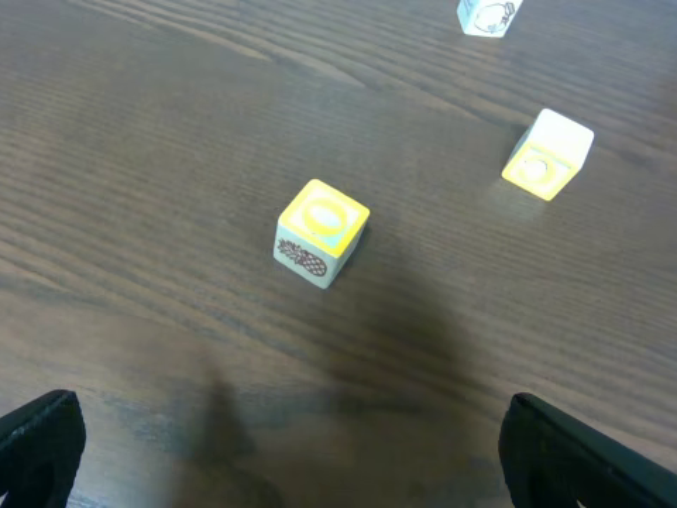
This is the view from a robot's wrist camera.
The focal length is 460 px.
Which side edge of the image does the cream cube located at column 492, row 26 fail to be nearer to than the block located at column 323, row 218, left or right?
left
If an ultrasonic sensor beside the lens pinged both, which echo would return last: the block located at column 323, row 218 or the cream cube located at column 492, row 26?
the cream cube
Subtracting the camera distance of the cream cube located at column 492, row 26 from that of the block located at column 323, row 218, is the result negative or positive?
negative
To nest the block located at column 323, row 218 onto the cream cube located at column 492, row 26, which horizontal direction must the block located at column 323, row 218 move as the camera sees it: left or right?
right
